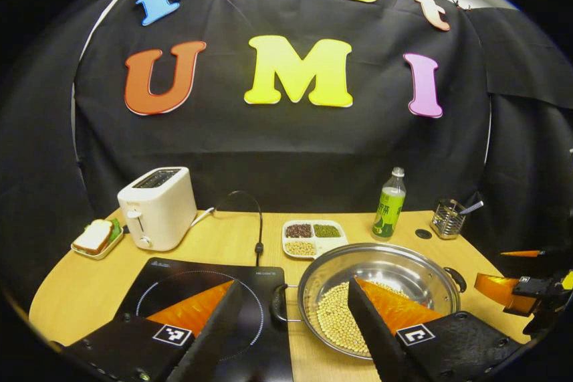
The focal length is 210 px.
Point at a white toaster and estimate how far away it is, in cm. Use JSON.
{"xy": [157, 199], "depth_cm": 35.2}
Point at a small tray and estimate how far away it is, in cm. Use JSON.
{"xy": [323, 243], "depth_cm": 48.5}
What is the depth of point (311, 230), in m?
0.535
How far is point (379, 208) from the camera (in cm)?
51.7
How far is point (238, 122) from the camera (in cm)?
63.0
